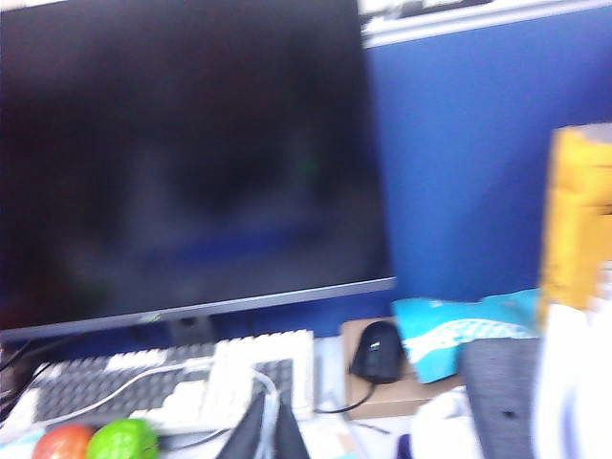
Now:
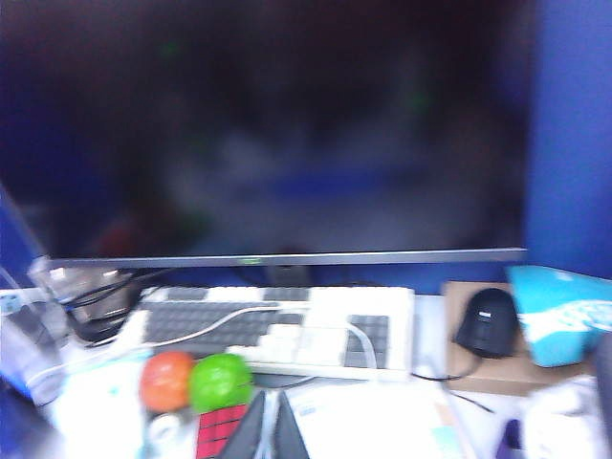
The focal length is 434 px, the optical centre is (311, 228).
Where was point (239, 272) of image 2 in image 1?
[140, 335]
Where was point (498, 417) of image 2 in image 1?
[393, 436]
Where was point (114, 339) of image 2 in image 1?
[2, 425]
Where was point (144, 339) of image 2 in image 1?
[36, 419]
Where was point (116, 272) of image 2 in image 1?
[2, 350]
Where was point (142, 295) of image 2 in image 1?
[33, 373]
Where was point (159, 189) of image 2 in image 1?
[50, 253]
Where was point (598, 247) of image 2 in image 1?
[459, 276]
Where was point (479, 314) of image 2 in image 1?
[370, 346]
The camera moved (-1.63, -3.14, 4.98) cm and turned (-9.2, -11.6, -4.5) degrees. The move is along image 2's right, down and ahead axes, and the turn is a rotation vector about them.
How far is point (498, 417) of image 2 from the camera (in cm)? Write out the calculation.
In image 1: (393, 436)
Lens distortion: small
Corrected for the turn = (393, 436) rotated by (9.2, 11.6, 4.5) degrees = (466, 374)
Disparity in y = 374 - 417 = -43 px
Pixels from centre = 374 - 228 = 146 px
Depth = (focal length × move down - pixels from centre × move ahead) / disparity = (434 × (-3.14) - 146 × 4.98) / (-43) = (-1362.76 - 727.08) / (-43) = -2089.84 / (-43) = 48.6 cm
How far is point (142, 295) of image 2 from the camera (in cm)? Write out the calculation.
In image 1: (33, 373)
Lens distortion: small
Corrected for the turn = (33, 373) rotated by (9.2, 11.6, 4.5) degrees = (145, 273)
Disparity in y = 273 - 295 = -22 px
Pixels from centre = 273 - 228 = 45 px
Depth = (focal length × move down - pixels from centre × move ahead) / disparity = (434 × (-3.14) - 45 × 4.98) / (-22) = (-1362.76 - 224.1) / (-22) = -1586.86 / (-22) = 72.1 cm
